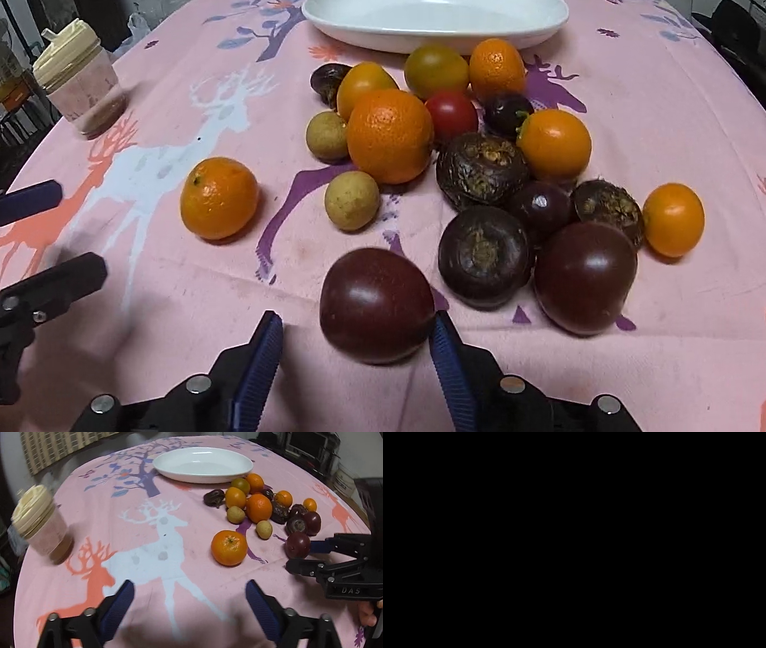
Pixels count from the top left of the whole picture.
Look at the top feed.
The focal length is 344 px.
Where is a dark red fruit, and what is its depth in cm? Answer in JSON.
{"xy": [377, 305], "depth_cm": 10.1}
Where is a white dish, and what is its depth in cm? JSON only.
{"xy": [436, 10], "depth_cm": 29.2}
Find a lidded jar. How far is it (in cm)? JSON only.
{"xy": [80, 80], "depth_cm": 23.2}
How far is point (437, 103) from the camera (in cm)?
16.9
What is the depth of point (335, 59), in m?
0.254
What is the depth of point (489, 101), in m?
0.170
